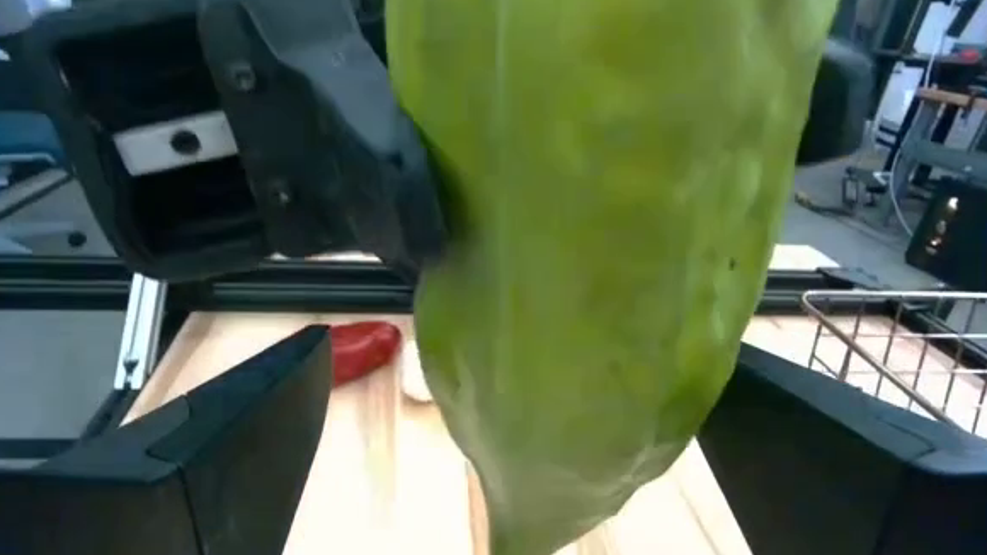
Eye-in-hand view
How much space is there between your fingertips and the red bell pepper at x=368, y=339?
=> 13.8 in
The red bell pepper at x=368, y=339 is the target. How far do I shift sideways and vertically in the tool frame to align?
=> left: 3.5 in, down: 6.3 in
